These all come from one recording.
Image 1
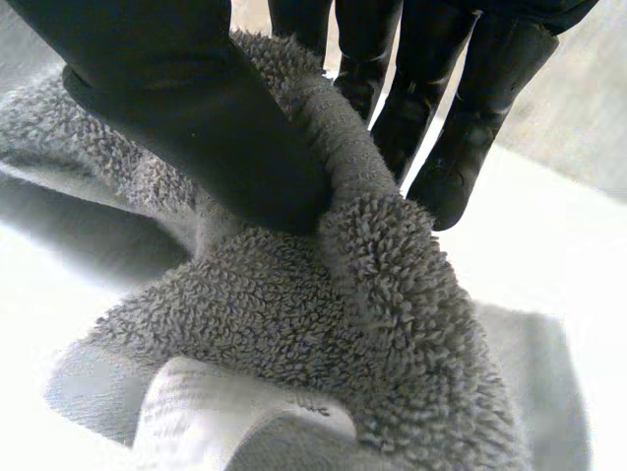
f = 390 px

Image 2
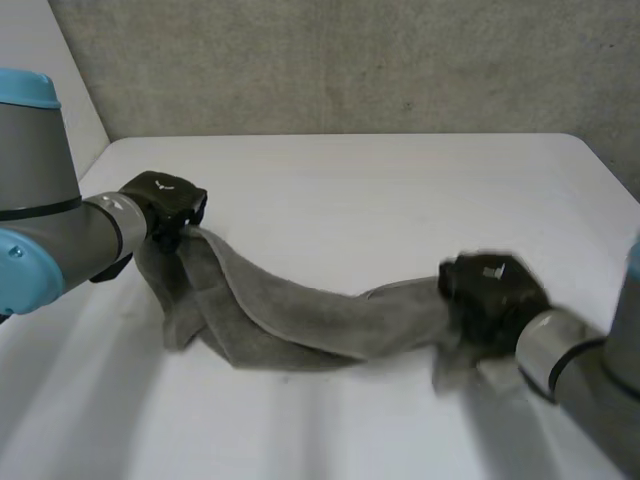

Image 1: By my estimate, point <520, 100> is 24.9 inches from the camera.
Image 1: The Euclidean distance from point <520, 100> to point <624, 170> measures 7.5 inches.
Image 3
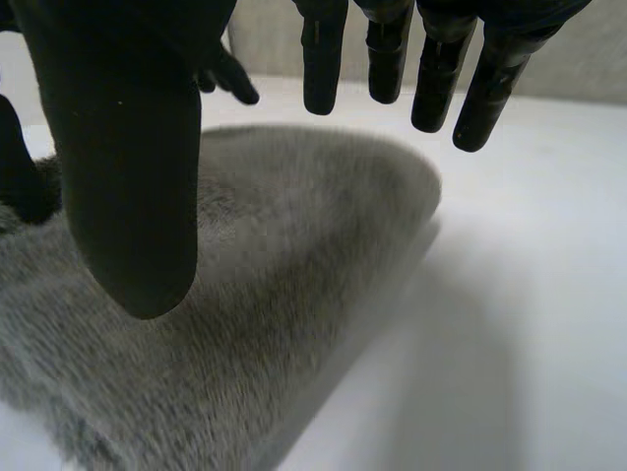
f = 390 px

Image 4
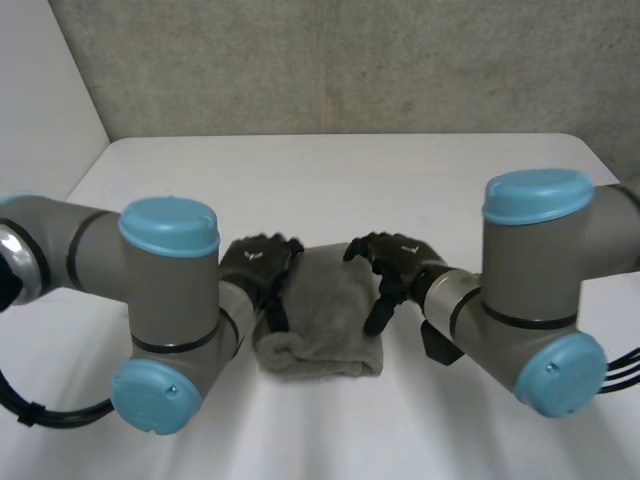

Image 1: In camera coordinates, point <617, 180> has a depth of 23.8 inches.
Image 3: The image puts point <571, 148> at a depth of 17.0 inches.
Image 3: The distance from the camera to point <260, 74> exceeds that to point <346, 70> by 4.8 inches.
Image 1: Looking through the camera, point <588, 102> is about 23.2 inches away.
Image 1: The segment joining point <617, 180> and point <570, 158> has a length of 3.0 inches.
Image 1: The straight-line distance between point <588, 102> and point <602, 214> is 7.0 inches.
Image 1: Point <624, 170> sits 23.5 inches from the camera.
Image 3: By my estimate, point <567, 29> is 20.9 inches from the camera.
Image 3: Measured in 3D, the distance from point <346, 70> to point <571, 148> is 17.6 inches.
